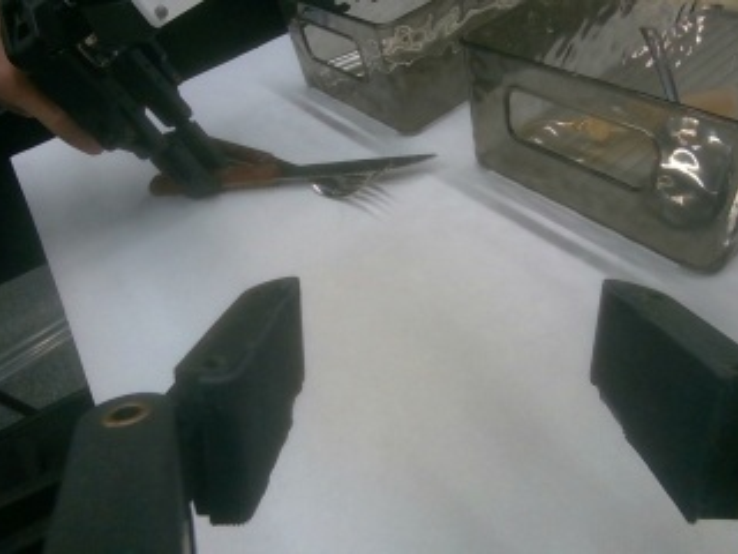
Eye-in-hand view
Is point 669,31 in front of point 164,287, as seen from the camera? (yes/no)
No
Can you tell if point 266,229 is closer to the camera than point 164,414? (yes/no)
No
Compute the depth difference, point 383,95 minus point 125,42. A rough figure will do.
Point 383,95 is 4 cm farther back.
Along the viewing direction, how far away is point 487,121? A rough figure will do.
Maybe 27 cm.
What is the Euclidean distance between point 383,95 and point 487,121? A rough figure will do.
Roughly 9 cm.
